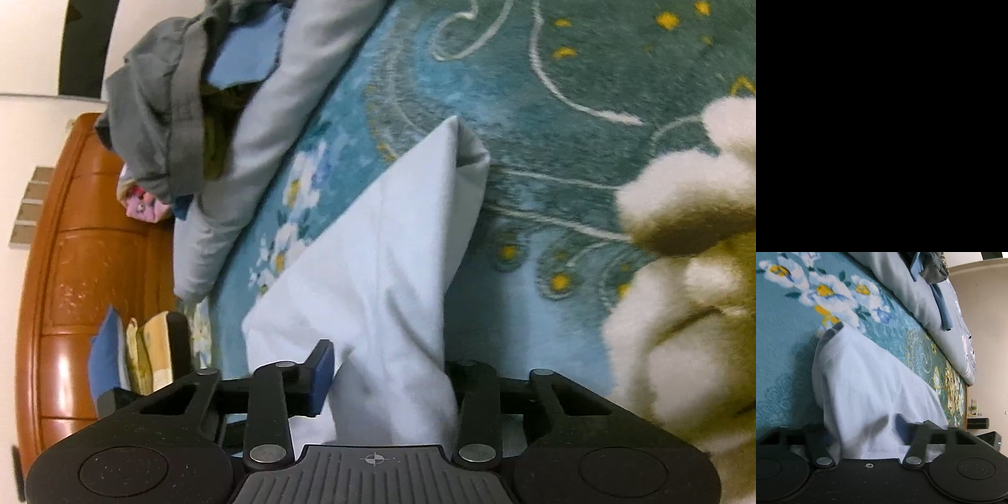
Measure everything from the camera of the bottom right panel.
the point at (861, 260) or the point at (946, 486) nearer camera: The point at (946, 486)
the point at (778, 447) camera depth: 5.8 cm
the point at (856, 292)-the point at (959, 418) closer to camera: The point at (856, 292)
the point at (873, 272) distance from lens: 22.5 cm
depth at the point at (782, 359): 11.5 cm
